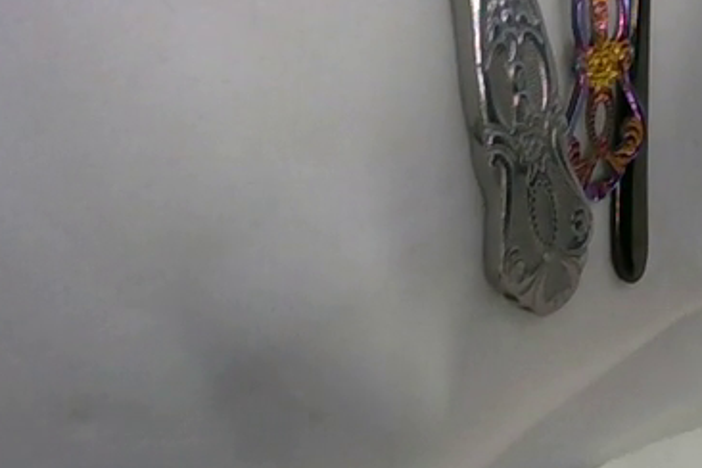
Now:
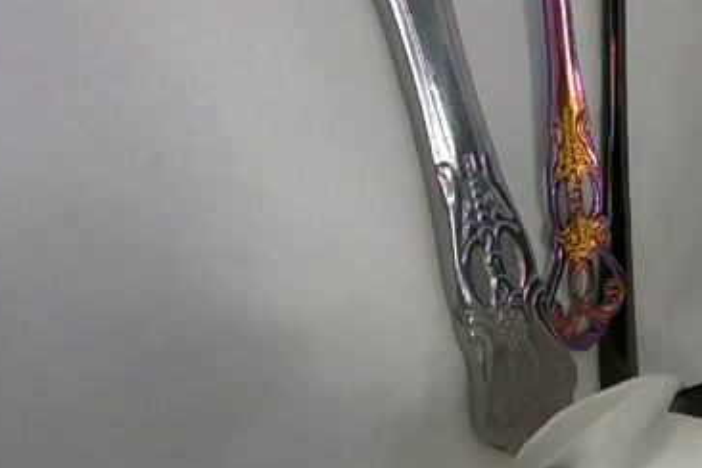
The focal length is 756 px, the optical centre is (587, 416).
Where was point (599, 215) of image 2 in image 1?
[622, 39]
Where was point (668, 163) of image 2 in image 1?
[686, 0]
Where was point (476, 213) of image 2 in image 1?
[501, 12]
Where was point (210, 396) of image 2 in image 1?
[211, 184]
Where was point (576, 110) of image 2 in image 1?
out of view
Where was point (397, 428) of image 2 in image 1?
[410, 259]
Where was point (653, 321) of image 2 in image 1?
[662, 180]
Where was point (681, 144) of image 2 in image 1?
out of view
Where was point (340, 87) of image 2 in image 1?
out of view
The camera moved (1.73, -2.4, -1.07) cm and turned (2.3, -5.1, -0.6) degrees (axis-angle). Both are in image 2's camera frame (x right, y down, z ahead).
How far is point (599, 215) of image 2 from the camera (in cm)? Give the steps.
In image 1: (622, 39)
Lens distortion: small
Without the rotation = (622, 39) rotated by (-2.3, 5.1, 0.6) degrees = (692, 74)
Shift in y = 74 − 215 = -141 px
Pixels from centre = 74 − 416 = -342 px
Depth = (focal length × move down − pixels from centre × move ahead) / shift = (756 × (-2.4) − (-342) × (-1.07)) / (-141) = (-1814.4 − 365.94) / (-141) = -2180.34 / (-141) = 15.5 cm
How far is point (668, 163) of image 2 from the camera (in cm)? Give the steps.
In image 1: (686, 0)
Lens distortion: small
Without the rotation = (686, 0) rotated by (-2.3, 5.1, 0.6) degrees = (757, 34)
Shift in y = 34 − 163 = -129 px
Pixels from centre = 34 − 416 = -382 px
Depth = (focal length × move down − pixels from centre × move ahead) / shift = (756 × (-2.4) − (-382) × (-1.07)) / (-129) = (-1814.4 − 408.74) / (-129) = -2223.14 / (-129) = 17.2 cm
